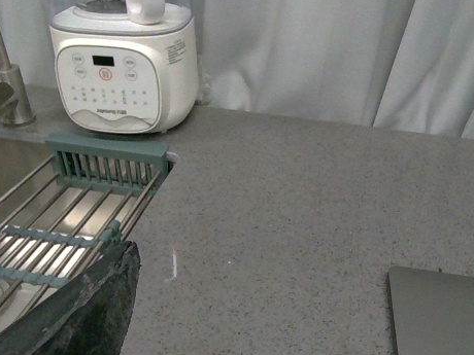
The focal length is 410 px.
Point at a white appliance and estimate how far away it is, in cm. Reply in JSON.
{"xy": [125, 57], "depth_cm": 56.2}
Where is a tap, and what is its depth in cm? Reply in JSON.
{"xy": [5, 103], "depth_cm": 62.7}
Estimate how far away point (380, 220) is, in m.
0.518
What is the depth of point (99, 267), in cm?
8.4
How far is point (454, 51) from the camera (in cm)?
66.3
